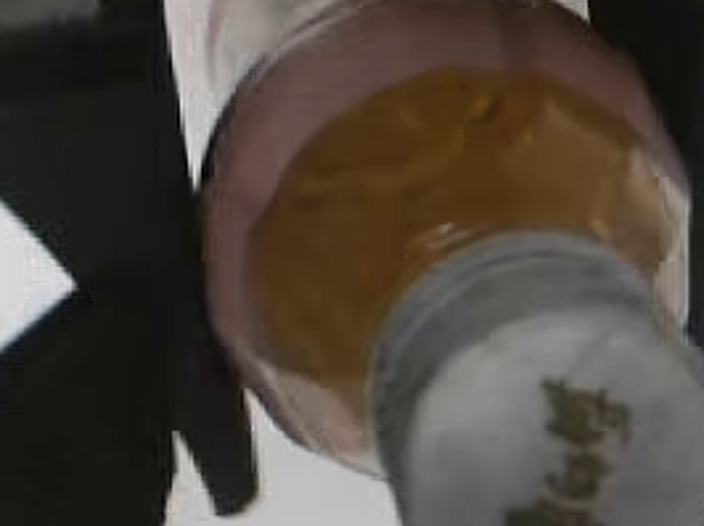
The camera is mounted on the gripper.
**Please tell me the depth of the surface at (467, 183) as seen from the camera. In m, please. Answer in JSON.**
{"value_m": 0.138}

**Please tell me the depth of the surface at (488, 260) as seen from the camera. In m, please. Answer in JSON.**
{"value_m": 0.120}

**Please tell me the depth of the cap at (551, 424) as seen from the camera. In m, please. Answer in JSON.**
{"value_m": 0.107}

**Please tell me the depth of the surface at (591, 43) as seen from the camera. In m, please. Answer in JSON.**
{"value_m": 0.156}

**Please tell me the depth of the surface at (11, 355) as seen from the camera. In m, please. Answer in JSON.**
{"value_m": 0.105}

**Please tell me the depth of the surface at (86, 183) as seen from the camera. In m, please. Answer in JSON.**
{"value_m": 0.147}

